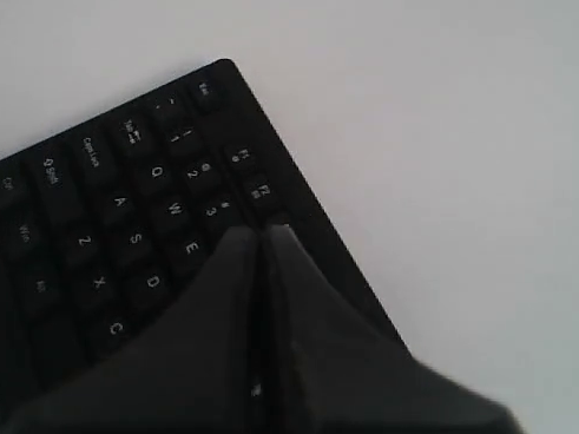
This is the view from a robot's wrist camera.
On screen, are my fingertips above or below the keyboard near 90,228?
In the frame, the fingertips are below the keyboard near 90,228.
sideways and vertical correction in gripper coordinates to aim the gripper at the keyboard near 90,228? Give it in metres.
To line the gripper up with the keyboard near 90,228 in its own frame, it should move 0.068 metres left and 0.049 metres down.
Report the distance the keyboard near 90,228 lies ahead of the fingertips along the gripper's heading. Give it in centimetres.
Along the tool axis, the keyboard near 90,228 sits beyond the tool tip by 11.8 centimetres.
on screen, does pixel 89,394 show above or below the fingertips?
In the image, pixel 89,394 is below the fingertips.
